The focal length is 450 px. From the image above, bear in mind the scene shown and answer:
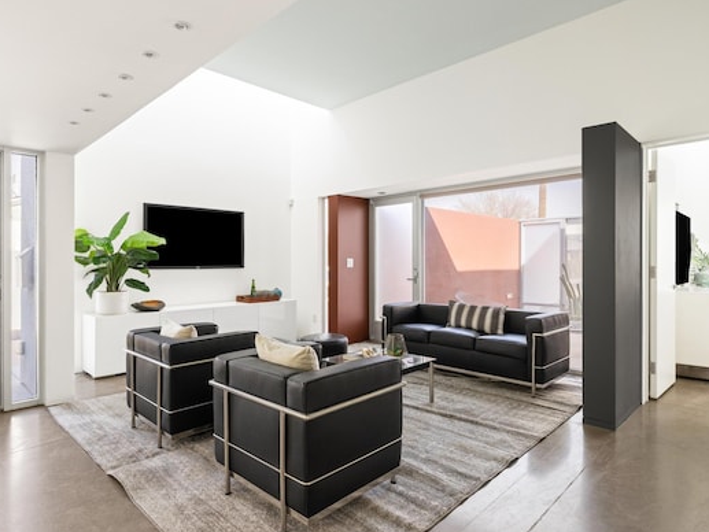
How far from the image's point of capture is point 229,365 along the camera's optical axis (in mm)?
2467

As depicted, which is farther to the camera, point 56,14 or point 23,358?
point 23,358

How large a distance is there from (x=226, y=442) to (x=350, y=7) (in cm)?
366

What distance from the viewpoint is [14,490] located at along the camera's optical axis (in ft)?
8.13

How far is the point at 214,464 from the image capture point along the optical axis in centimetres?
280

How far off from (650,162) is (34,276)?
571cm

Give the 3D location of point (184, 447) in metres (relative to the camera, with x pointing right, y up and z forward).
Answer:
(-1.18, -1.26, 3.06)

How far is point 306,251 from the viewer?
23.9 ft

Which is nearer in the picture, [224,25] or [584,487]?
[224,25]

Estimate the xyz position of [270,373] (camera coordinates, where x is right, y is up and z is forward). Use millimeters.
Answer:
(-420, -537, 2234)

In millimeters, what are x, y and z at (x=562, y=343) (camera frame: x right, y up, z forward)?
(2094, -782, 4664)

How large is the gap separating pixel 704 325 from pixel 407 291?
347 cm

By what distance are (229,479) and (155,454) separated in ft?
2.60

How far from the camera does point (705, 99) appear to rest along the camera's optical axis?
12.4ft

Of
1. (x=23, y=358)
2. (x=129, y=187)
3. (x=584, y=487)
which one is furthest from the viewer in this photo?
(x=129, y=187)

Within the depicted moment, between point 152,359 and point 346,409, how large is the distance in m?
1.63

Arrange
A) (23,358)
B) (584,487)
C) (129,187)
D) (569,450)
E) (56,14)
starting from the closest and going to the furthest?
(56,14) → (584,487) → (569,450) → (23,358) → (129,187)

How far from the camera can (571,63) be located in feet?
14.8

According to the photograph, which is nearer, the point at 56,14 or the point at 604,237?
the point at 56,14

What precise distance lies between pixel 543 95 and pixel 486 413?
126 inches

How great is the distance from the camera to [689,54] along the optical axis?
386 centimetres

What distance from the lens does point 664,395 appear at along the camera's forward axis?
14.5 feet

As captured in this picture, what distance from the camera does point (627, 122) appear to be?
418 cm
